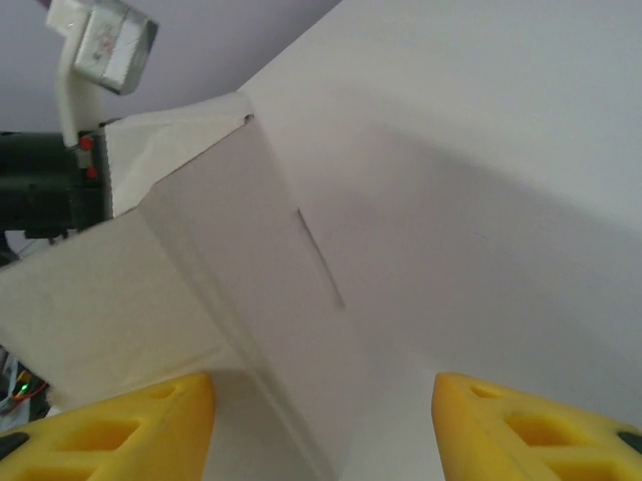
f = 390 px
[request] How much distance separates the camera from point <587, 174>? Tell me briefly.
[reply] The depth is 0.252 m.
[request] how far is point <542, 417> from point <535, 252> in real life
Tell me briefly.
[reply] They're about 0.194 m apart.
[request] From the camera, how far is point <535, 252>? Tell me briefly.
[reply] About 0.240 m.
